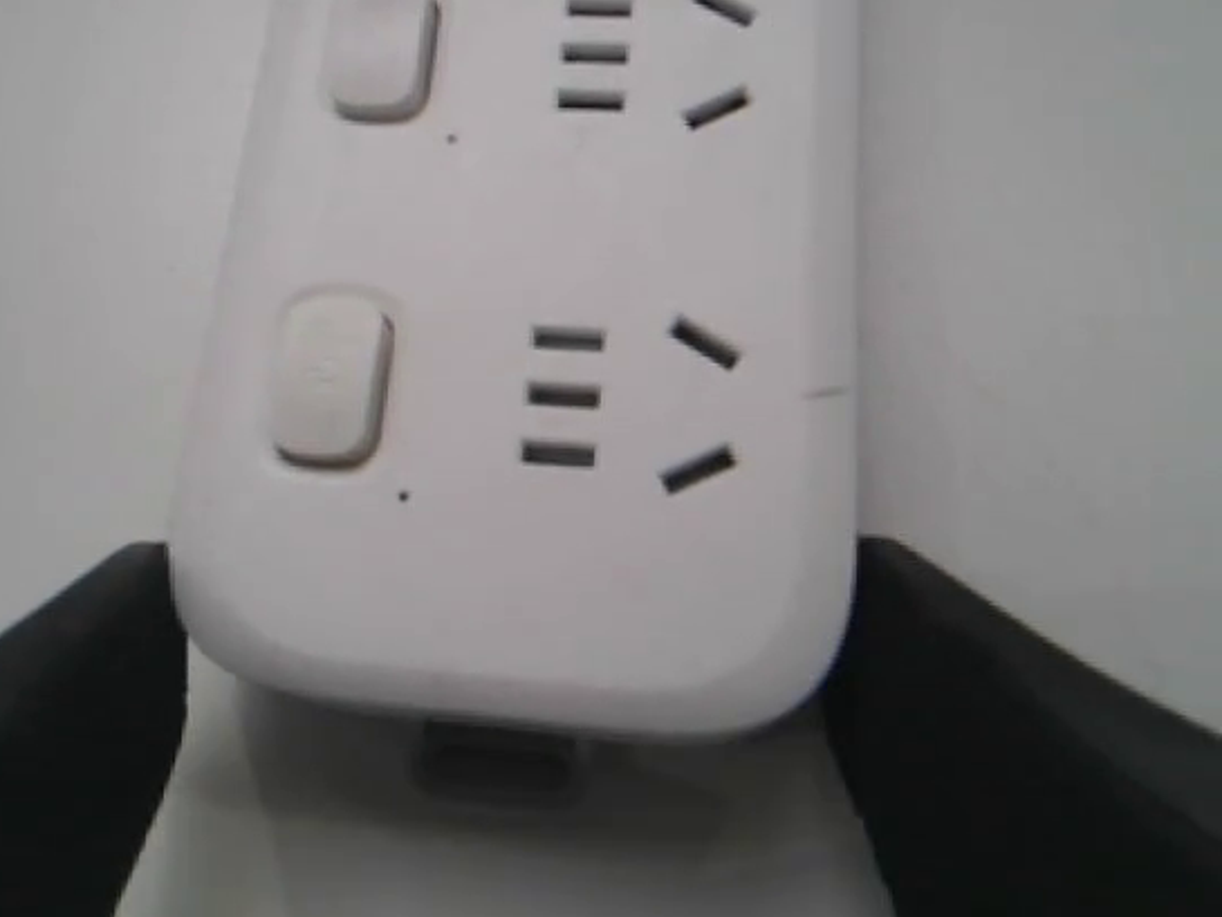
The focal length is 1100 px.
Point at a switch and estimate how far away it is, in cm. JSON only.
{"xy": [386, 12], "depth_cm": 13.3}
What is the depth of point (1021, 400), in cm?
14.1
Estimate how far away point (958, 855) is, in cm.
9.5
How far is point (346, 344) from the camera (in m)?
0.119
